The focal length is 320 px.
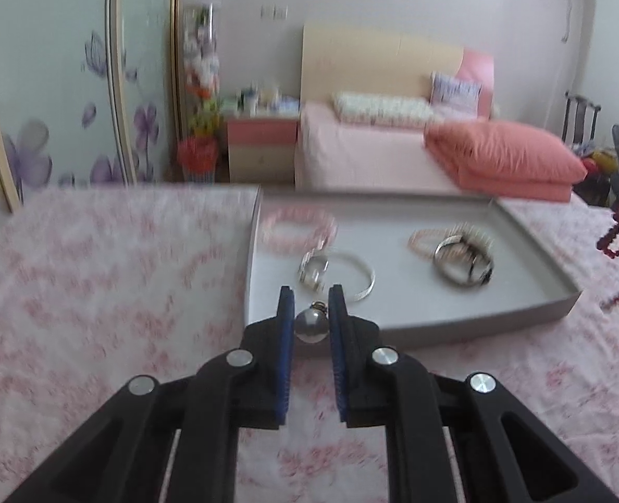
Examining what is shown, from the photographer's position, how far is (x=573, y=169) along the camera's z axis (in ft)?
3.447

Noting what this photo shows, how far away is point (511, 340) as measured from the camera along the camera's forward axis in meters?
0.244

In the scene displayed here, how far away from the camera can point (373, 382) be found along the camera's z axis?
7.4 cm

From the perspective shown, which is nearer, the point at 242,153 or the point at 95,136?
the point at 95,136

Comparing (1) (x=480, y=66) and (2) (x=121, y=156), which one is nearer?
(2) (x=121, y=156)

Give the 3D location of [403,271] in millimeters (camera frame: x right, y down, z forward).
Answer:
(95, 21, 316)

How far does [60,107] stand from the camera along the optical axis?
798 mm

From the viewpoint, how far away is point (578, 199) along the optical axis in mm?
1201

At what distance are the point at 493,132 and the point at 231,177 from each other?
1572mm

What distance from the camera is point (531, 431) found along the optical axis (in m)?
0.049

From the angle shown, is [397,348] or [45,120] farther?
[45,120]

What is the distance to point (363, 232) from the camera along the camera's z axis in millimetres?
365

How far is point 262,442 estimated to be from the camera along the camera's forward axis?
0.582ft

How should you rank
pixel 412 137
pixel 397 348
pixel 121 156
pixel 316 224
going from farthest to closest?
pixel 412 137
pixel 121 156
pixel 316 224
pixel 397 348

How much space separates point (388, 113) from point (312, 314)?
6.006ft

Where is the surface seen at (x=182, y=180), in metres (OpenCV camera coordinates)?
(-0.862, -0.467, 2.003)

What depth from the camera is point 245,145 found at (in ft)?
6.217

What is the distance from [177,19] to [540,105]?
3075mm

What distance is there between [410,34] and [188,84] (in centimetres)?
157.7

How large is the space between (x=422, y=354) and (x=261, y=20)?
2.207 metres

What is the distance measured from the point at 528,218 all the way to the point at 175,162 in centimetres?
220.5

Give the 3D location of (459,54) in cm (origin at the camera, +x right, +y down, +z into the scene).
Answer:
(110.9, -141.2, 182.9)

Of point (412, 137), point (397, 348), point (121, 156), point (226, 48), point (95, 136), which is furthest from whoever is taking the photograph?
point (226, 48)
